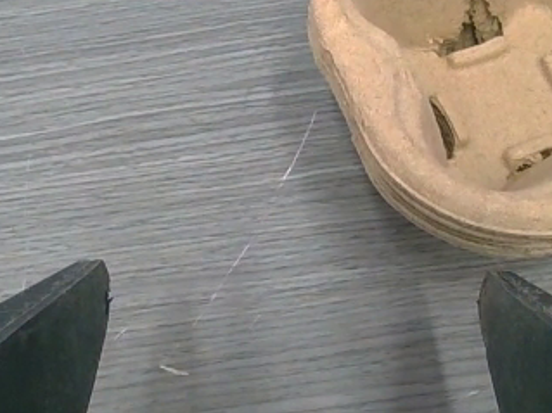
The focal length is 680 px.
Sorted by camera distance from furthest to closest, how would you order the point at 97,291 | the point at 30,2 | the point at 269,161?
the point at 30,2 > the point at 269,161 > the point at 97,291

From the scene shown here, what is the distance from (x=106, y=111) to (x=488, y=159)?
0.127m

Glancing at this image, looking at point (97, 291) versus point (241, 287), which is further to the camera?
point (241, 287)

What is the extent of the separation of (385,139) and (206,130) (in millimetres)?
92

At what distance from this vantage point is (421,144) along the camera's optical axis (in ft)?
0.489

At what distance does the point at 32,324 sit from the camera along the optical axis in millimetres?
112

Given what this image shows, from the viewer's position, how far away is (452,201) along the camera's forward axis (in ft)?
0.464

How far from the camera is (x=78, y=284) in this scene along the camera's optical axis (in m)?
0.136

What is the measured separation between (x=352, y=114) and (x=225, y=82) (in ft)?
0.290

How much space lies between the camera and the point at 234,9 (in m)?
0.249

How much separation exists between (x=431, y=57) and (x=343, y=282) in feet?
0.240

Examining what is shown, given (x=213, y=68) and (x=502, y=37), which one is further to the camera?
(x=213, y=68)

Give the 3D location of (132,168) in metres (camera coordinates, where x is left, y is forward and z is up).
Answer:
(0.046, 0.222, 0.012)

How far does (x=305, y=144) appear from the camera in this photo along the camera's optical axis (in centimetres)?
22.2

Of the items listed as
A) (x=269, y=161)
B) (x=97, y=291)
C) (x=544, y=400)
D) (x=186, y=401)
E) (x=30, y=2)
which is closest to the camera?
(x=544, y=400)

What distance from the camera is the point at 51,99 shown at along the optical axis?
0.237m

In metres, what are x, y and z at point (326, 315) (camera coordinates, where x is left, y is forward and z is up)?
(-0.015, 0.195, -0.031)

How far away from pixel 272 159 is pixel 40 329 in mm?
116

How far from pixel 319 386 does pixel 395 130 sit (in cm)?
7.8

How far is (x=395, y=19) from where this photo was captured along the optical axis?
7.61 inches

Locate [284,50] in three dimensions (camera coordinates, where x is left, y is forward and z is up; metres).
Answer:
(-0.003, 0.239, 0.055)

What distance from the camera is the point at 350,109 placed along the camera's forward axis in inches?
6.19

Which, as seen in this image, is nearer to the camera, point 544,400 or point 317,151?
point 544,400
